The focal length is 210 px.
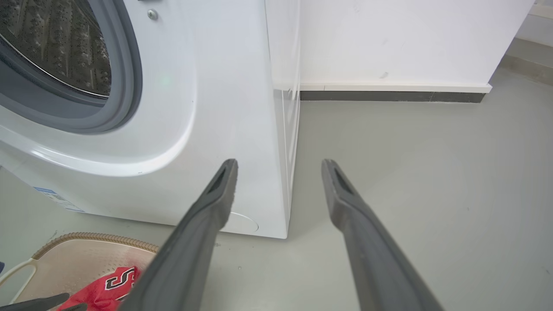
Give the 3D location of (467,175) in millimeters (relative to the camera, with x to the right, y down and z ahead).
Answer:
(521, 62, 557)

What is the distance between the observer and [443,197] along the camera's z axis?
523 mm

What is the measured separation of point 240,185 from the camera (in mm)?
325

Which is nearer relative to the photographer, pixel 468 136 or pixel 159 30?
pixel 159 30

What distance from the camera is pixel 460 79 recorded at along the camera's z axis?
0.711 meters

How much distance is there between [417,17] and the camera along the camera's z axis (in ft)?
2.002

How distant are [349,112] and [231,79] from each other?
0.679 m

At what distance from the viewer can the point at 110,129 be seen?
0.998 feet

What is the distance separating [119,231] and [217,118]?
0.512 metres

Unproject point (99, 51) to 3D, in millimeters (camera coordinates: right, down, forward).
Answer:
(-347, -201, 407)

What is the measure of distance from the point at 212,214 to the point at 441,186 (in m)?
0.657

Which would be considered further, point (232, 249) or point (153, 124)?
point (232, 249)

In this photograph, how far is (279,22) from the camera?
0.222m

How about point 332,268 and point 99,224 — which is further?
point 99,224

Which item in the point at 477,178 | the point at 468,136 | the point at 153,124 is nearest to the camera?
the point at 153,124

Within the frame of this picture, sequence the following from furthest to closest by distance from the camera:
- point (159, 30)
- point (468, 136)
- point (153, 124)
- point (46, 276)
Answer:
point (468, 136), point (46, 276), point (153, 124), point (159, 30)

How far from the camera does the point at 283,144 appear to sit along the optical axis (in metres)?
0.296

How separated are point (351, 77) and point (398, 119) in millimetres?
225

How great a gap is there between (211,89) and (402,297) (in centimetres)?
20.6

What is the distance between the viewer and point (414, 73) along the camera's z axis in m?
0.727

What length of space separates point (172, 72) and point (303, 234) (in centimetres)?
42.8

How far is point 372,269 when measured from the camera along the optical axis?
6.3cm

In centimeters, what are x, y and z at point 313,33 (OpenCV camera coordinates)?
(12.8, -39.3, 69.3)
